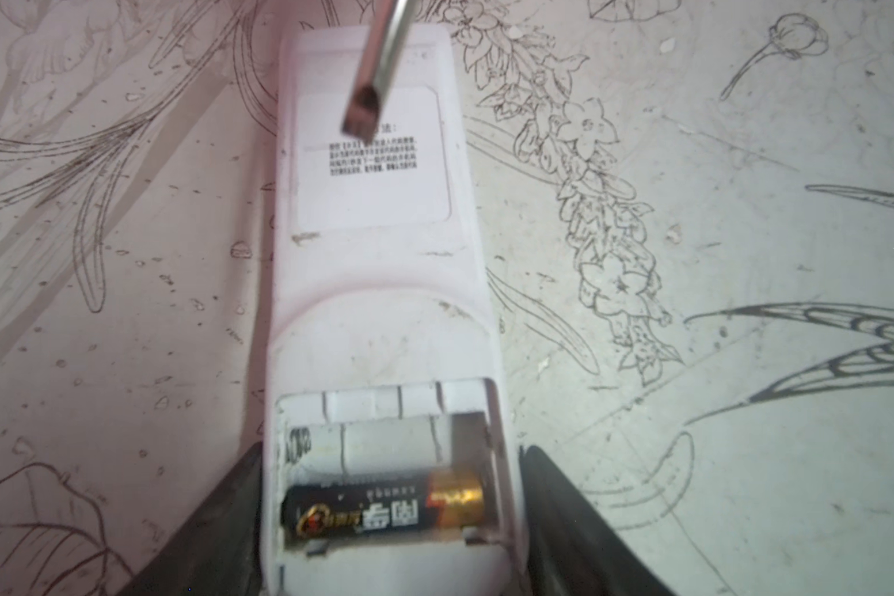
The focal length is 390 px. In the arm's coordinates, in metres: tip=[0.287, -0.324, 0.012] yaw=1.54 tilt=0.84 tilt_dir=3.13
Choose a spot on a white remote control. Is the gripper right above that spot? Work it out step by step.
White remote control: at (372, 280)
Where the gripper would land: (392, 472)
Error right in the image ≈ -0.004 m
Error up in the image ≈ 0.041 m
Image right, in the arm's axes = (cos(yaw), sin(yaw)) = (cos(1.54), sin(1.54)) = (0.031, 1.000)
Image up, in the arm's axes = (-sin(yaw), cos(yaw)) = (-1.000, 0.031)
Move = error right · image right + error up · image up = -0.004 · (0.031, 1.000) + 0.041 · (-1.000, 0.031) = (-0.041, -0.003) m
Goal = tip + move = (0.287, -0.324) + (-0.041, -0.003) = (0.246, -0.327) m
Distance to move = √((-0.041)² + (-0.003)²) = 0.041 m
Lined up (within 0.02 m)? 0.041 ≥ 0.02, so no
